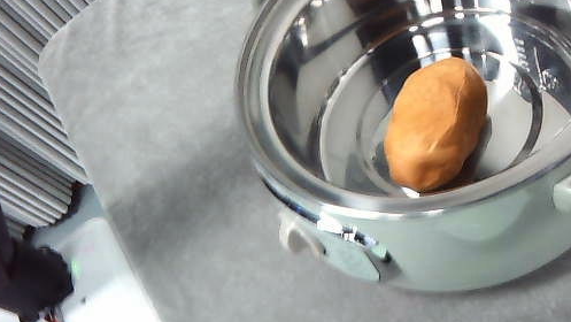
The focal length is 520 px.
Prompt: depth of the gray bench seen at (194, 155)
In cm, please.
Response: ~51.2 cm

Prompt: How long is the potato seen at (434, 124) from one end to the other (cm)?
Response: ~9.0 cm

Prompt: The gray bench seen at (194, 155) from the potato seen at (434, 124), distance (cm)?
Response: ~28.2 cm

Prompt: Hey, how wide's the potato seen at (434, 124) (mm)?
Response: ~62 mm

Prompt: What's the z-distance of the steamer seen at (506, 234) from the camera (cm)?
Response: ~27.7 cm

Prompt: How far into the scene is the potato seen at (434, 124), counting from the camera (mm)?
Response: ~315 mm

